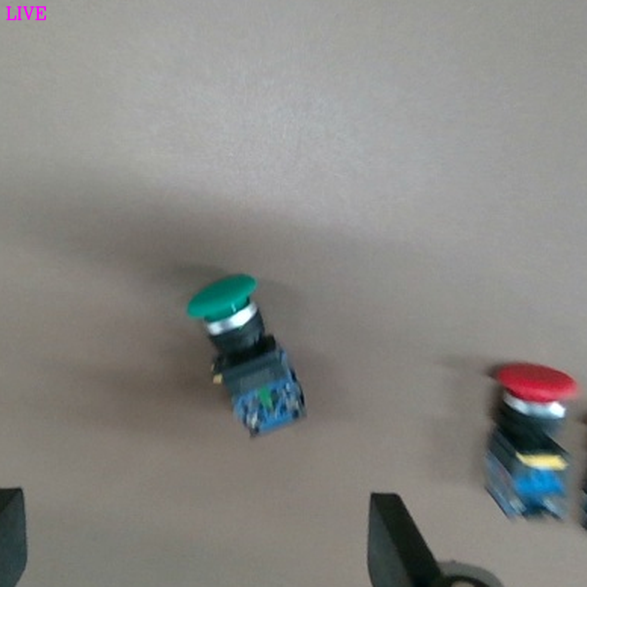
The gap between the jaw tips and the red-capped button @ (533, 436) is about 219 mm.
